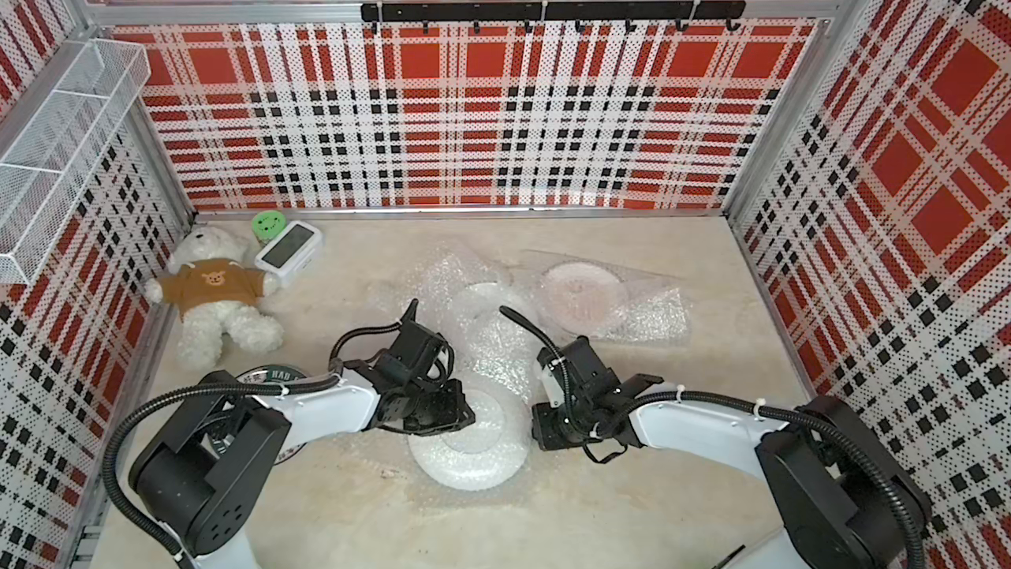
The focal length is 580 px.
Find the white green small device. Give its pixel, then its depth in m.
(282, 257), 1.095 m
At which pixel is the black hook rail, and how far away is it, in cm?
(527, 16), 91.1 cm
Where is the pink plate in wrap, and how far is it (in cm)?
(583, 298), 108.5 cm
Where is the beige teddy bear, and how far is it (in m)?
(220, 293), 1.013 m
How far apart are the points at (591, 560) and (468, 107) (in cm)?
78.5
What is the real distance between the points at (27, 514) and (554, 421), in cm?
74.0
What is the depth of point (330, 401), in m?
0.588
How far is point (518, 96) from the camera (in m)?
1.081
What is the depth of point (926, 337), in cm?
79.1
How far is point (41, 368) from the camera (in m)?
0.827
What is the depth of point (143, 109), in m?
1.062
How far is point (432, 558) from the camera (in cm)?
81.2
